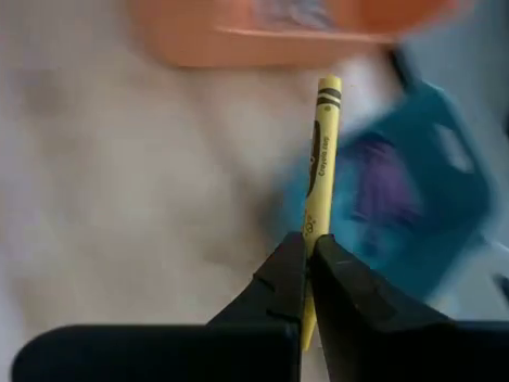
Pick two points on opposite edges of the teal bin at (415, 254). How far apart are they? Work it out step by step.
True size: about 15.3 cm
Opposite edges: (364, 129), (455, 264)
Size in pixels = sqrt((455 - 364)^2 + (264 - 129)^2) = 163 px
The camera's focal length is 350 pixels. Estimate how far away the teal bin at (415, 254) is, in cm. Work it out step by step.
Distance = focal length * true size / size in pixels = 350 * 15.3 / 163 = 32.9 cm
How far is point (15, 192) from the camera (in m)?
0.217
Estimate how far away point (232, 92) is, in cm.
30.3
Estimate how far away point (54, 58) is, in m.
0.241
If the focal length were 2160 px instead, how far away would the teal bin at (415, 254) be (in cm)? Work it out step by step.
Distance = focal length * true size / size in pixels = 2160 * 15.3 / 163 = 202.7 cm
